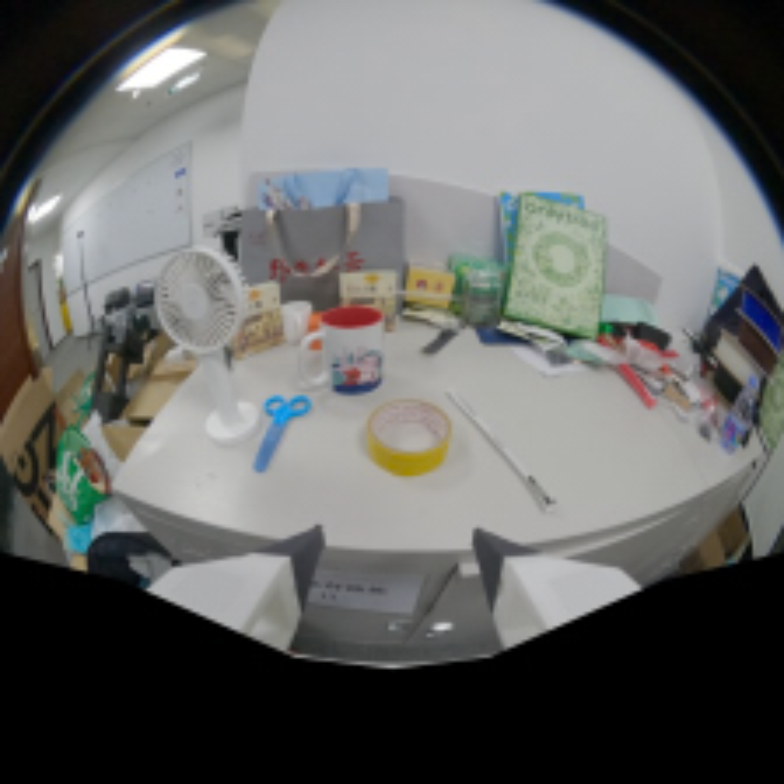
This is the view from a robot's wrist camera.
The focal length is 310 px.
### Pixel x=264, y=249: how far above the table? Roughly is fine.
around 16 centimeters

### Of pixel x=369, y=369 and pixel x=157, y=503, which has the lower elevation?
pixel x=157, y=503

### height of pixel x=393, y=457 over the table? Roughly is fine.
around 2 centimeters

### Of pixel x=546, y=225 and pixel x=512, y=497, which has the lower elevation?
pixel x=512, y=497

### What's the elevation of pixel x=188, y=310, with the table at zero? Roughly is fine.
around 16 centimeters

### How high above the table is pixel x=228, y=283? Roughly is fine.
around 18 centimeters

